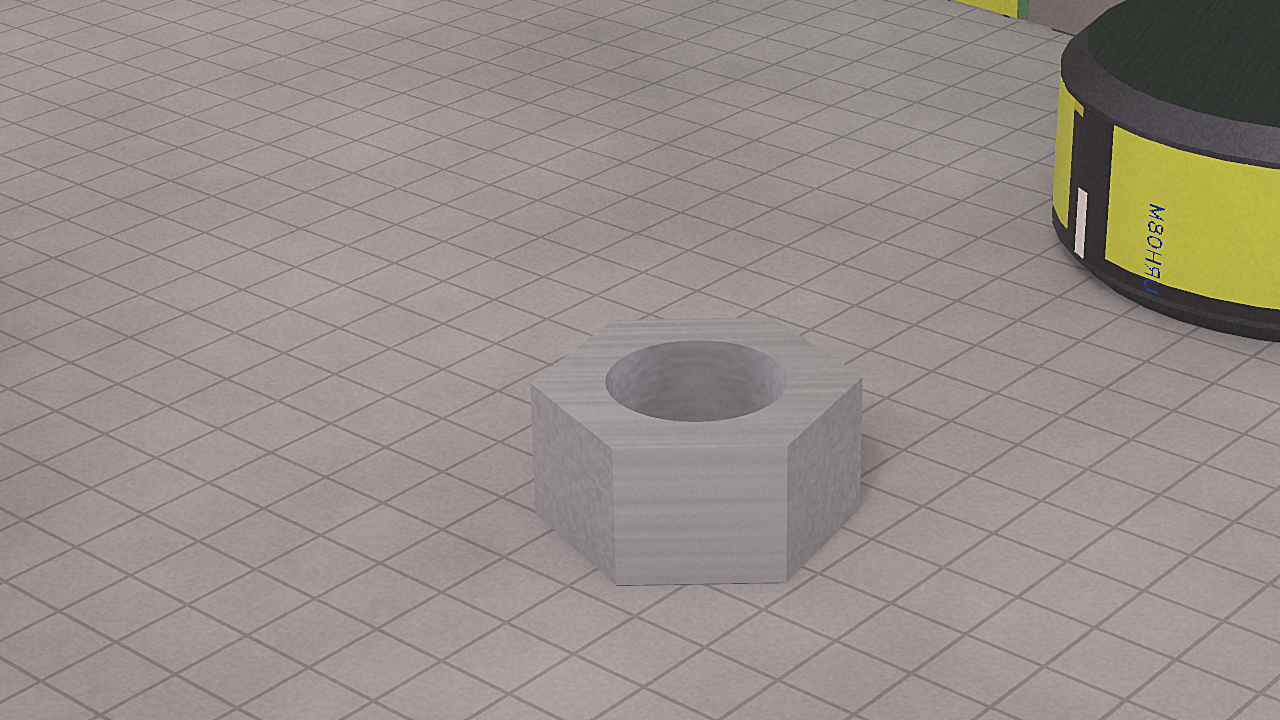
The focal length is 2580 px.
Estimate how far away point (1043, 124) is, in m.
0.484
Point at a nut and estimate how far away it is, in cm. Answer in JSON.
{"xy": [697, 473], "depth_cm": 32.9}
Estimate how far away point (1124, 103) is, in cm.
39.9
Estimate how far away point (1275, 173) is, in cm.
38.2
